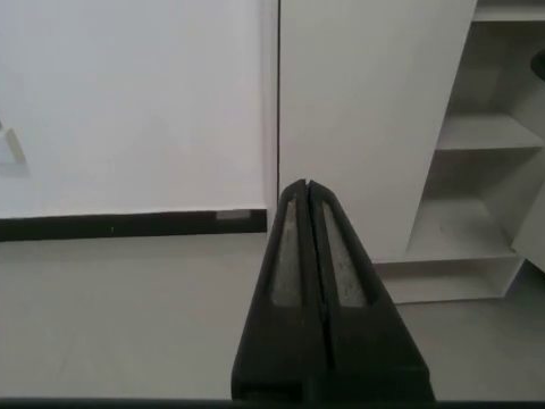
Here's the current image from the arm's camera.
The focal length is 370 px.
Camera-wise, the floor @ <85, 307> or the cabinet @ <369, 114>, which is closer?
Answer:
The cabinet is in front.
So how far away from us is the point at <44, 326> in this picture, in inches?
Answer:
Its depth is about 25.5 inches.
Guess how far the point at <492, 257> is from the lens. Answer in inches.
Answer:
It's roughly 25.3 inches from the lens.
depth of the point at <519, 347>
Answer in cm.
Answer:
I'd say 63.8 centimeters.
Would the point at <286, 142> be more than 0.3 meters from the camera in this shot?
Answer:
yes
